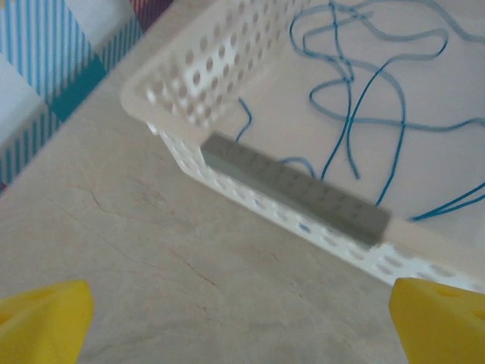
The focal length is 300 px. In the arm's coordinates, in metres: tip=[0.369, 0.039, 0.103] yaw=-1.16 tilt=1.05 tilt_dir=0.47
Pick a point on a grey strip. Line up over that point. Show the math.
Grey strip: pixel (295, 191)
Spot straight below the gripper: (254, 333)
Gap right in the picture: about 0.022 m
Gap up in the picture: about 0.037 m
Picture right, in the arm's axes = (cos(yaw), sin(yaw)) = (cos(-1.16), sin(-1.16)) = (0.399, -0.917)
Picture up, in the arm's axes = (-sin(yaw), cos(yaw)) = (0.917, 0.399)
Move = gap right * picture right + gap up * picture up = 0.022 * (0.399, -0.917) + 0.037 * (0.917, 0.399) = (0.043, -0.005) m
Goal = tip + move = (0.369, 0.039) + (0.043, -0.005) = (0.412, 0.034) m
Distance to move = sqrt(0.043^2 + (-0.005)^2) = 0.043 m
Lined up already (within 0.02 m)? 0.043 >= 0.02, so no
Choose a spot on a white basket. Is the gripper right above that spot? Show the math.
White basket: pixel (163, 91)
Spot straight below the gripper: (254, 333)
Gap right in the picture: about -0.046 m
Gap up in the picture: about 0.122 m
Picture right, in the arm's axes = (cos(yaw), sin(yaw)) = (cos(-1.16), sin(-1.16)) = (0.399, -0.917)
Picture up, in the arm's axes = (-sin(yaw), cos(yaw)) = (0.917, 0.399)
Move = gap right * picture right + gap up * picture up = -0.046 * (0.399, -0.917) + 0.122 * (0.917, 0.399) = (0.094, 0.091) m
Goal = tip + move = (0.369, 0.039) + (0.094, 0.091) = (0.463, 0.130) m
Distance to move = sqrt(0.094^2 + 0.091^2) = 0.131 m
Lined up (within 0.02 m)? 0.131 >= 0.02, so no
